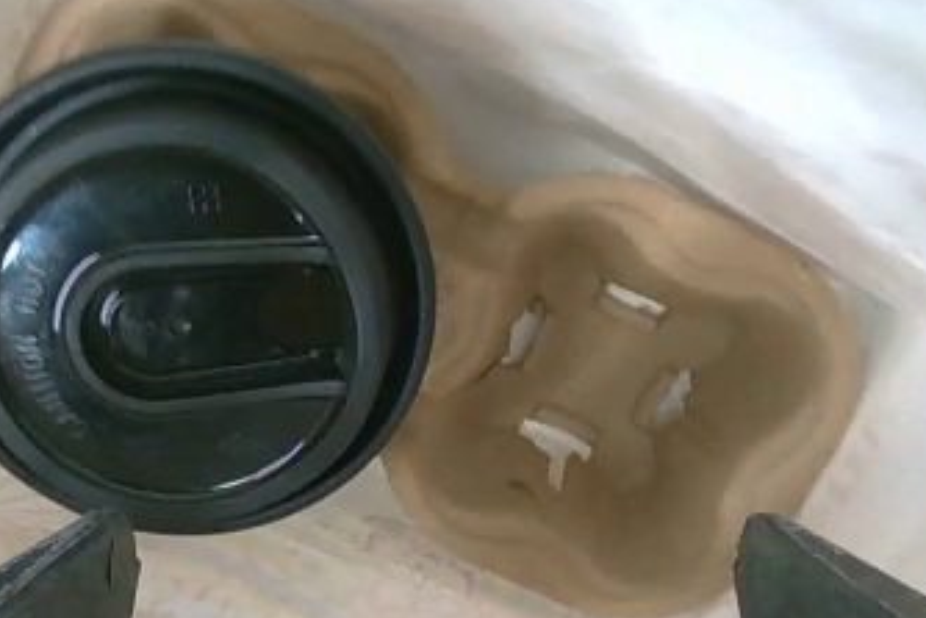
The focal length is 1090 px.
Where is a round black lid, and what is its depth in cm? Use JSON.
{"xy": [178, 275], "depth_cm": 18.4}
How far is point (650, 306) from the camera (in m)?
0.303
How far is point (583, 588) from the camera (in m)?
0.285
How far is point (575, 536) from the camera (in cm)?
29.5
